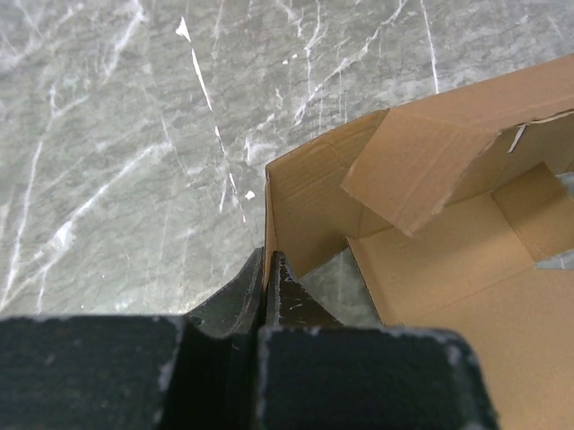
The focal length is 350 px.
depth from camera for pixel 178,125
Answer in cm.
It's 25.7 centimeters away.
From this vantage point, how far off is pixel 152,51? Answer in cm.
About 28.0 centimeters from the camera.
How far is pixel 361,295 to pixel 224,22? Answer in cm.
Close to 24.8 centimeters.
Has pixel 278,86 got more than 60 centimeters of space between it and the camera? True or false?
false
